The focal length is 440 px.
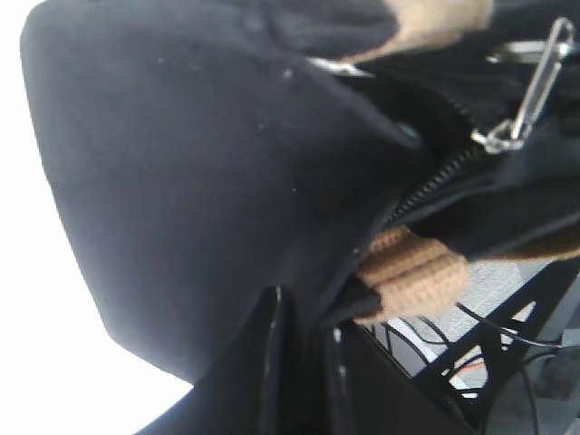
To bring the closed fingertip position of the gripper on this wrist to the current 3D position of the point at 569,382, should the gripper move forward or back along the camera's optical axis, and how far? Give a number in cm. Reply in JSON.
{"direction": "forward", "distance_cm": 36.2}

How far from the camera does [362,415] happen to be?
69mm

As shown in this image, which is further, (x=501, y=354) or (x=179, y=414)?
(x=501, y=354)

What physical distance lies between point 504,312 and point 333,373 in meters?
0.465

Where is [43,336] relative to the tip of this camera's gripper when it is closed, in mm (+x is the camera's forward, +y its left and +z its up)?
(161, 156, -52)

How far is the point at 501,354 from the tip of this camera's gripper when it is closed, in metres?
0.442

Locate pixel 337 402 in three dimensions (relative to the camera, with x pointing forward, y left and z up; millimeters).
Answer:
(74, -8, -33)

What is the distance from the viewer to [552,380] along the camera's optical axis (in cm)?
47.4

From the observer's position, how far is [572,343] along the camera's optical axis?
0.462m

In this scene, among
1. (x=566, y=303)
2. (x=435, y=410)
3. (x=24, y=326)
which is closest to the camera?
(x=435, y=410)

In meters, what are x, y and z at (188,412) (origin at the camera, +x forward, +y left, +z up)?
(0.071, 0.016, -0.033)

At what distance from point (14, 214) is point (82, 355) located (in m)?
0.099

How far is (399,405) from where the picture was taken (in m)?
0.072

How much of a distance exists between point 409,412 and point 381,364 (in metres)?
0.016

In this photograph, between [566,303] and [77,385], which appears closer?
[77,385]

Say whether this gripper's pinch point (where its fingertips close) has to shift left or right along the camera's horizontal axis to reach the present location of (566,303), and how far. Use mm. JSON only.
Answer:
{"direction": "right", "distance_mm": 268}

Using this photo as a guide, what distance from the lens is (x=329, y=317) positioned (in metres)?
0.104

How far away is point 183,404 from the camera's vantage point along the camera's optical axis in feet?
0.238

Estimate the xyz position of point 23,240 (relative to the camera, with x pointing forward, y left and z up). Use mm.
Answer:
(273, 162, -23)

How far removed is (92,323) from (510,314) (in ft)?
1.342

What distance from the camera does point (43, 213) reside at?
276 millimetres

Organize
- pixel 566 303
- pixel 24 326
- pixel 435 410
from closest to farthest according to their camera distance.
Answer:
pixel 435 410 < pixel 24 326 < pixel 566 303

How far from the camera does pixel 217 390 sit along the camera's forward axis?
0.078 m

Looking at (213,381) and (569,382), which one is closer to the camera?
(213,381)

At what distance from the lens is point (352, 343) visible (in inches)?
3.68

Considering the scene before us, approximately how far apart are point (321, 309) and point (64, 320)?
0.244m
